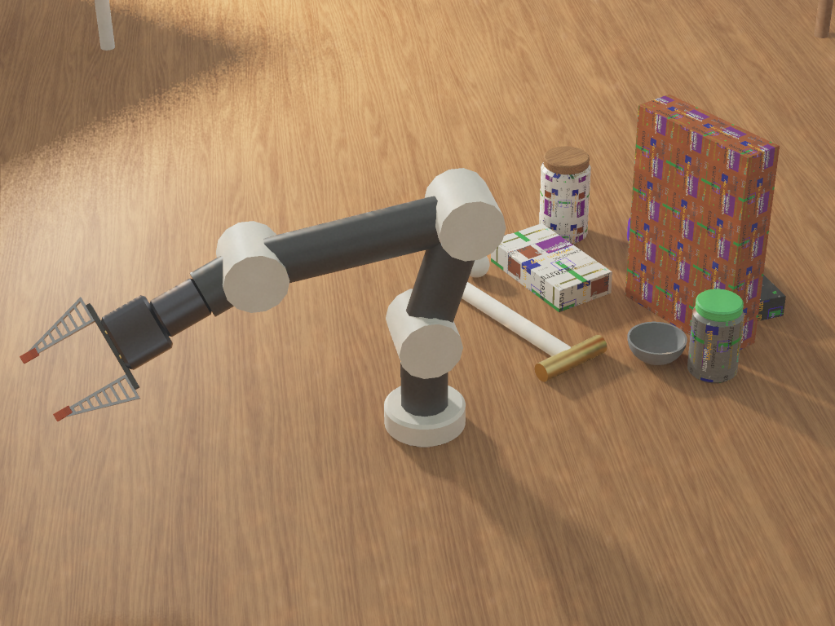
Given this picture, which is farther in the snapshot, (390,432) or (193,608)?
(390,432)

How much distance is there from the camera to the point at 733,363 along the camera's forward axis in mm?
2042

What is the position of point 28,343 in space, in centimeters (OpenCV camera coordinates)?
(-54.9, 4.3, 216.1)

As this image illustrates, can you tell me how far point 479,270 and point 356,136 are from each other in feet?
1.758

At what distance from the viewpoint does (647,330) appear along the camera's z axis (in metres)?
2.128

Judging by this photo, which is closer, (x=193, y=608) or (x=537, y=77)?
(x=193, y=608)

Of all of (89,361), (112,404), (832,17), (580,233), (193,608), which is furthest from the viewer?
(832,17)

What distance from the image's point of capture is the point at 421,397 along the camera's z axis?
1.928 meters

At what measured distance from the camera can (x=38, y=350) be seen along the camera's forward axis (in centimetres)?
184.0

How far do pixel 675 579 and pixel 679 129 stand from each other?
0.622 m

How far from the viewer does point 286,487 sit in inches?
74.14

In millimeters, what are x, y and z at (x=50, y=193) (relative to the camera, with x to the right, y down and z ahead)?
(-609, -198, 2538)

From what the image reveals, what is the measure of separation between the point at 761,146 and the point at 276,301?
654 millimetres

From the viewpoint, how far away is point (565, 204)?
7.633 feet

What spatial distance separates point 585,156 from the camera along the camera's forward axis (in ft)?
7.616

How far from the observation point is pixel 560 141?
2.676 meters

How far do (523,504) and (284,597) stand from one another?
0.317 m
